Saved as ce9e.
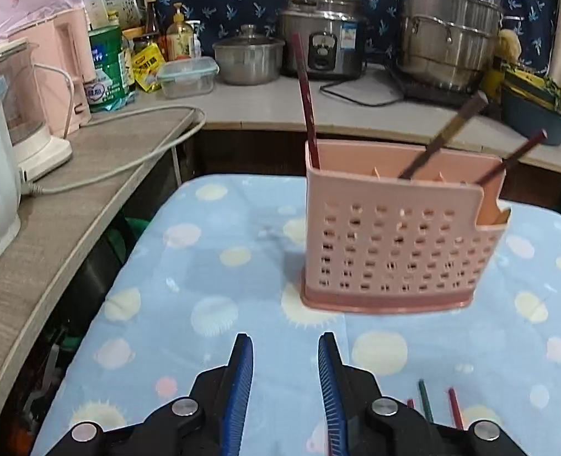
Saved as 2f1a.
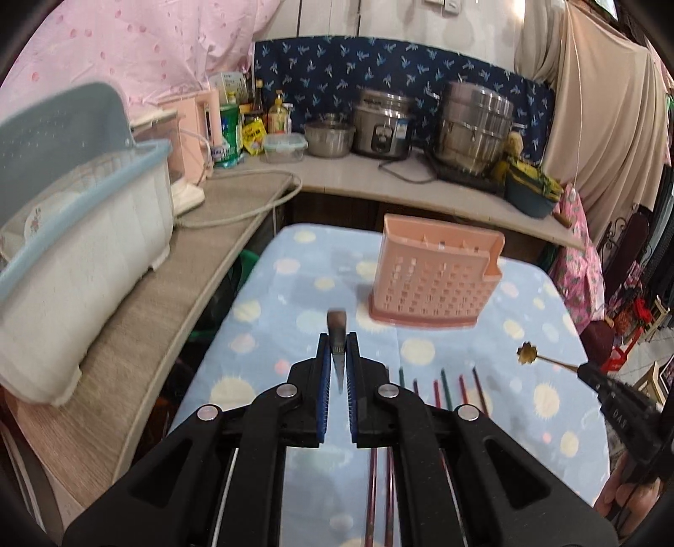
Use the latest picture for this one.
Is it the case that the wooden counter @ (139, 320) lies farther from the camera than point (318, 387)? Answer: Yes
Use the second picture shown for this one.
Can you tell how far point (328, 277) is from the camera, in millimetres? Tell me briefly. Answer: 454 mm from the camera.
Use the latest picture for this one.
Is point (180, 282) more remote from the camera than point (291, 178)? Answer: No
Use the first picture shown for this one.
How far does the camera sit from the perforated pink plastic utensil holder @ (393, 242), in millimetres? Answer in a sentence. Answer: That's 265 mm.
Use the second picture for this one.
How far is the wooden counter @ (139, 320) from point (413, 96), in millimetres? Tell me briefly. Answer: Looks like 1231 mm.
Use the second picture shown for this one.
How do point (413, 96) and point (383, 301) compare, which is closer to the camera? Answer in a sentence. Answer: Point (383, 301) is nearer the lens.
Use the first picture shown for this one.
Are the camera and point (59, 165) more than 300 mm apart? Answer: Yes
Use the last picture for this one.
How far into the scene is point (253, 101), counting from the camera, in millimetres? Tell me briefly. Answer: Roughly 944 mm from the viewpoint.
